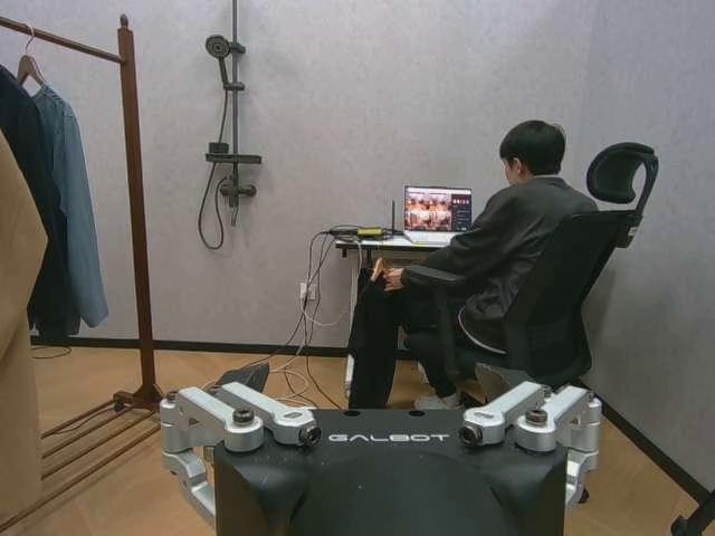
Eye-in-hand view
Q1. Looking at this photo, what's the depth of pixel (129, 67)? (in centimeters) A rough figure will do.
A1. 152

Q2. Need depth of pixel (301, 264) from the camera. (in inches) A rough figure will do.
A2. 96

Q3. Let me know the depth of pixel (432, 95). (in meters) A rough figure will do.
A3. 2.26

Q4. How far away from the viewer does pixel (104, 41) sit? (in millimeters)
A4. 2221

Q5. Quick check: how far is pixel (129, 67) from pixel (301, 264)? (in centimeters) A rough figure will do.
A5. 125

